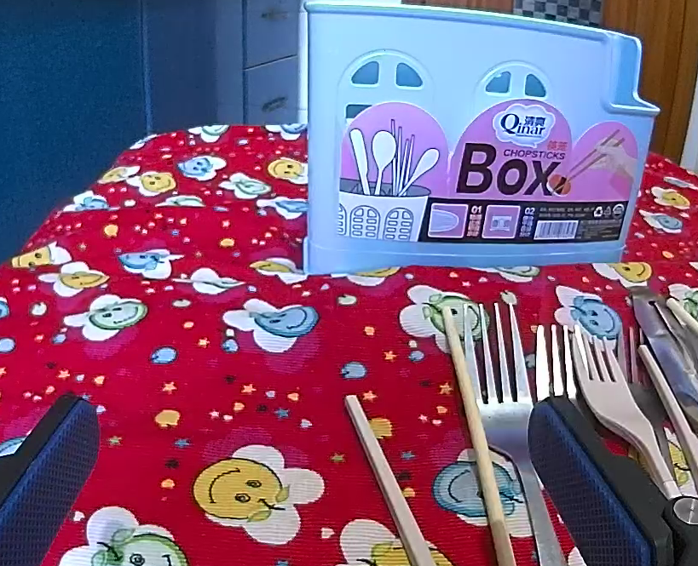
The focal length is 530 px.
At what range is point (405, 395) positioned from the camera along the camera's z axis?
7.68 inches

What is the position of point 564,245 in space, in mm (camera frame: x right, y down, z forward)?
(118, -19, 270)

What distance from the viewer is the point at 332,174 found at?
245 mm

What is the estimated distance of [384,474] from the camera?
0.515ft

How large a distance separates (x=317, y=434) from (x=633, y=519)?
121 millimetres

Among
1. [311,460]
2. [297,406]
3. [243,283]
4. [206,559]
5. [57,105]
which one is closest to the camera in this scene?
[206,559]

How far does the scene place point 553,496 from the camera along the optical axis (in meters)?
0.099

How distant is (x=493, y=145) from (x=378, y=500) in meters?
0.163

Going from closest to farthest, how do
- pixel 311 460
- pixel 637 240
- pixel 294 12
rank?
pixel 311 460 < pixel 637 240 < pixel 294 12

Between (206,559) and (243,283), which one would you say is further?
(243,283)

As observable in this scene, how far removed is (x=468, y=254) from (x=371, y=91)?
0.096m

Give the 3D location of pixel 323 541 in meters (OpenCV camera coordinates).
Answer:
(-0.006, 0.073, 0.136)

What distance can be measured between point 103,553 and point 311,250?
0.185 metres

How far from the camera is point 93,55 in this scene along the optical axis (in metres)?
0.608

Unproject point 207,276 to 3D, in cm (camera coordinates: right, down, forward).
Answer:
(-7.4, -0.3, 27.0)

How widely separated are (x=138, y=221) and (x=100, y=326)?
12.4 cm

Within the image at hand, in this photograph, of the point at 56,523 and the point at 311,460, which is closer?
the point at 56,523

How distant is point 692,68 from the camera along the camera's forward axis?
1161 millimetres

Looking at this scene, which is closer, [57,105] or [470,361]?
[470,361]

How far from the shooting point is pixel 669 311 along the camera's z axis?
22.8 cm

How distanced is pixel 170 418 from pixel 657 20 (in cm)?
152.3

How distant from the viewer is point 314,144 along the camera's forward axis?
242mm

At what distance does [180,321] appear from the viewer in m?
0.214
